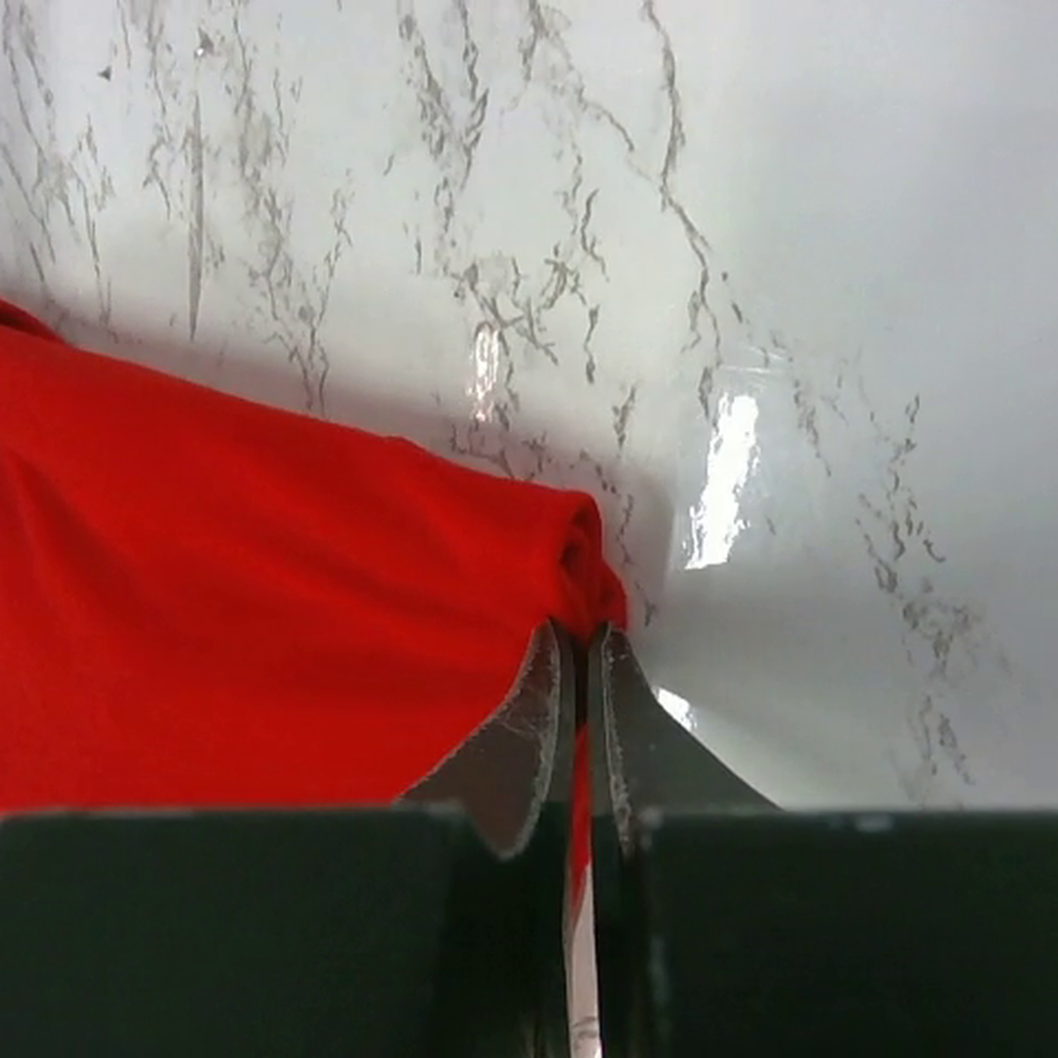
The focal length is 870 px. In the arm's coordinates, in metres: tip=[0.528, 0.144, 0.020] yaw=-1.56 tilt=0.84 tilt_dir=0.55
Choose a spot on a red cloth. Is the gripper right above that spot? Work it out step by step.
Red cloth: pixel (177, 594)
Spot straight below the gripper: (609, 639)
Offset right in the image ≈ -0.105 m
Offset up in the image ≈ -0.001 m
Image right, in the arm's axes = (cos(yaw), sin(yaw)) = (cos(-1.56), sin(-1.56)) = (0.011, -1.000)
Image up, in the arm's axes = (-sin(yaw), cos(yaw)) = (1.000, 0.011)
Move = offset right × image right + offset up × image up = -0.105 × (0.011, -1.000) + (-0.001) × (1.000, 0.011) = (-0.002, 0.105) m
Goal = tip + move = (0.528, 0.144) + (-0.002, 0.105) = (0.526, 0.249) m
Length of the move = √((-0.002)² + 0.105²) = 0.105 m
Lined up (within 0.02 m)? 0.105 ≥ 0.02, so no
